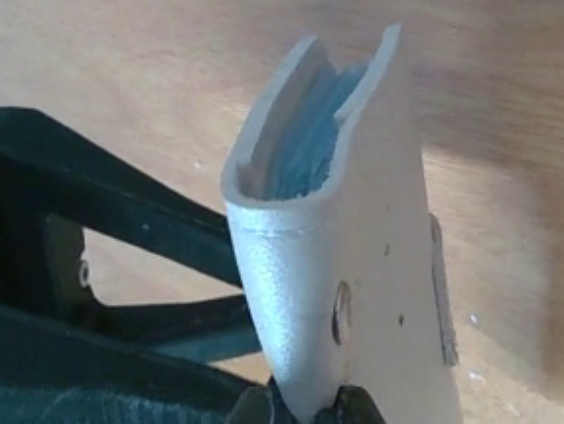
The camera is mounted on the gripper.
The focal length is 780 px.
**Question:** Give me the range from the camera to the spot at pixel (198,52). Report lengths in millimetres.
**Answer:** 275 millimetres or so.

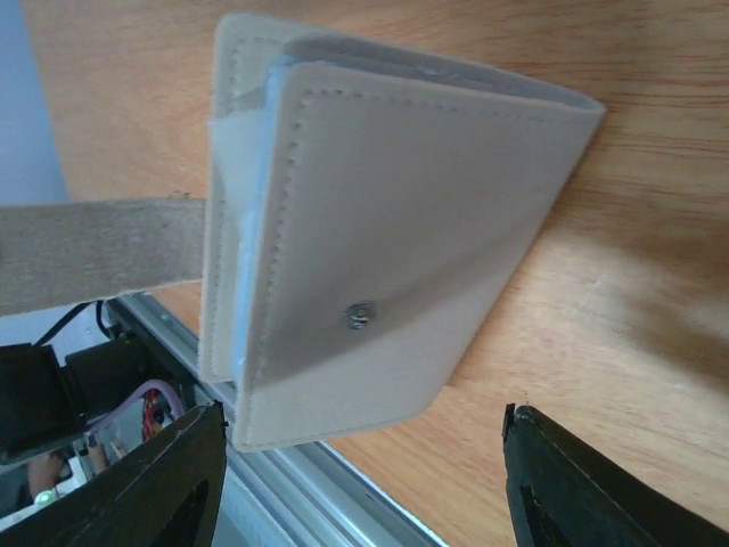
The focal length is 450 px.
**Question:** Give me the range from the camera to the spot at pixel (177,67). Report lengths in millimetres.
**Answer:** 244 millimetres or so.

